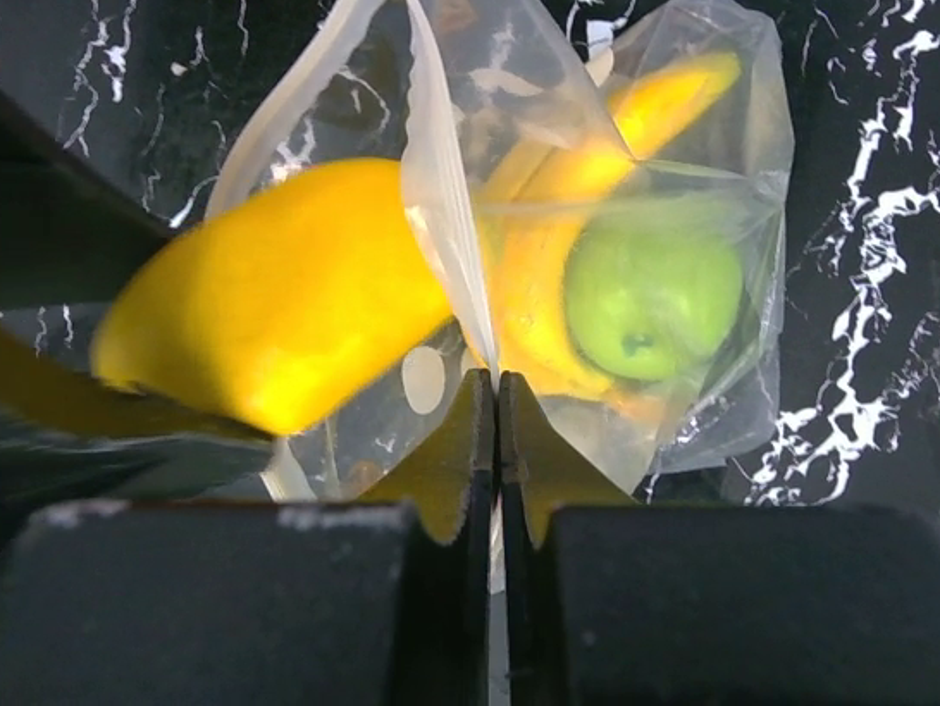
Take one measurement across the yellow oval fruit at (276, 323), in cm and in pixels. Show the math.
Real size ≈ 5.8 cm
Edges: (219, 217), (326, 416)
Apparent size = √((326 - 219)² + (416 - 217)²) = 226 px
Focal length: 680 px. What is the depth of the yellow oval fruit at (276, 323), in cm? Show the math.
Distance from the camera = focal length · real size / apparent size = 680 · 5.8 / 226 = 17.5 cm
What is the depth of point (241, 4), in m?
0.329
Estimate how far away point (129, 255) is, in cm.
18.8
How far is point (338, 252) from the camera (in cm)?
16.3
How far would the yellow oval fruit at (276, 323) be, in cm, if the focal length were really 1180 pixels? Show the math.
Distance from the camera = focal length · real size / apparent size = 1180 · 5.8 / 226 = 30.3 cm
